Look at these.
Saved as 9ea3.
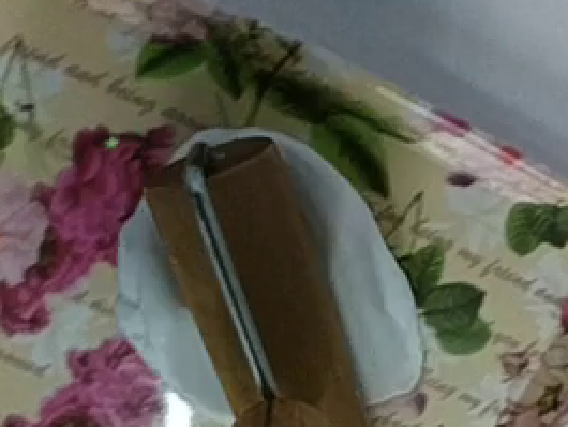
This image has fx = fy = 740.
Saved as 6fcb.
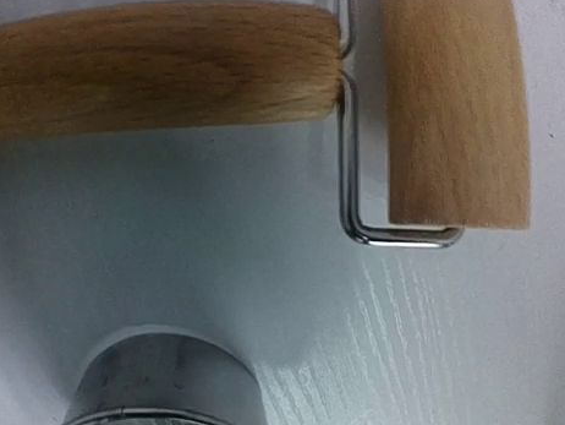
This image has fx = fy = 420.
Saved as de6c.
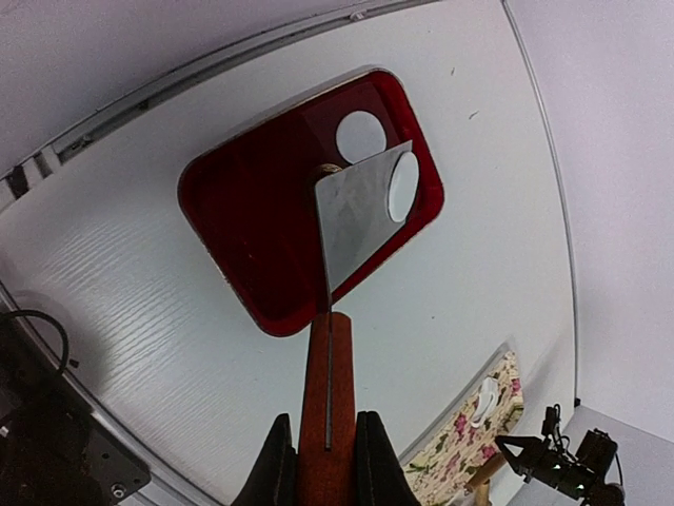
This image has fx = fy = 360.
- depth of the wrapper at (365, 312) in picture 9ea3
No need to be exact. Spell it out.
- Seventeen centimetres
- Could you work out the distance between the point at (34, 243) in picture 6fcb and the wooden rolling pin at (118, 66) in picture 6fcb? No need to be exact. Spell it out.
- Six centimetres
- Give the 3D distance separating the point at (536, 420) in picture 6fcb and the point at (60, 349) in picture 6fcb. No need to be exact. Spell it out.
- Seventeen centimetres
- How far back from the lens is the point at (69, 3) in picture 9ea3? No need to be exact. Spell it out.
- Seventeen centimetres
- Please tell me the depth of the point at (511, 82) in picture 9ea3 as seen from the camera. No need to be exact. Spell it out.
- Nineteen centimetres
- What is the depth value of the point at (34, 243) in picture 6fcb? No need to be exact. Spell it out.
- Nine centimetres
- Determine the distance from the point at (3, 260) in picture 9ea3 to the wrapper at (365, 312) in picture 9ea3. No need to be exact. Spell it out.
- Nine centimetres
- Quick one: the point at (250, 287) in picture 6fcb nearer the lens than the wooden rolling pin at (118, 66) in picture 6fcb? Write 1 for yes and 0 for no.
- 0
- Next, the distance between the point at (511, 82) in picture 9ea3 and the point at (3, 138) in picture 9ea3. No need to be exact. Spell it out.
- Thirteen centimetres
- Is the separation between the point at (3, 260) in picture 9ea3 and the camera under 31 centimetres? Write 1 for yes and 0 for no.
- 1
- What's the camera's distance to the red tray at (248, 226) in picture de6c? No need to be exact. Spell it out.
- Twenty-nine centimetres
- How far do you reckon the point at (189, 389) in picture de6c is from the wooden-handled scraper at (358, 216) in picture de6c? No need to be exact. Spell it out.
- Twenty-one centimetres
